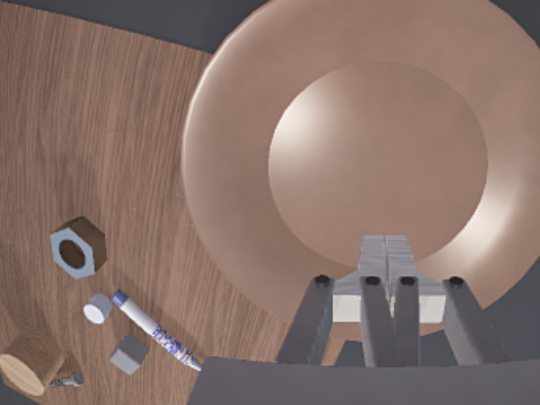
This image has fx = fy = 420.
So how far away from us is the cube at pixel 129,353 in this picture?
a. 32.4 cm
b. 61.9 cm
a. 32.4 cm
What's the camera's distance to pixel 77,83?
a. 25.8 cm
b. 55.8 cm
a. 25.8 cm
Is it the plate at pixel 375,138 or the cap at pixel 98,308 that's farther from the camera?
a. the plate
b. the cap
b. the cap
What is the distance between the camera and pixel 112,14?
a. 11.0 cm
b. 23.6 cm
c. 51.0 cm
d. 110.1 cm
b. 23.6 cm
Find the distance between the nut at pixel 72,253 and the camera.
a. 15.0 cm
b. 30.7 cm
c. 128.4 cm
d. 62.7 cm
b. 30.7 cm
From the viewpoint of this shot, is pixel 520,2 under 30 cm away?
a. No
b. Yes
b. Yes
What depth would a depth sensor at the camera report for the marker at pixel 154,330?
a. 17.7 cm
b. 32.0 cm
b. 32.0 cm
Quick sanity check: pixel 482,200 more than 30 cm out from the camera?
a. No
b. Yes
a. No
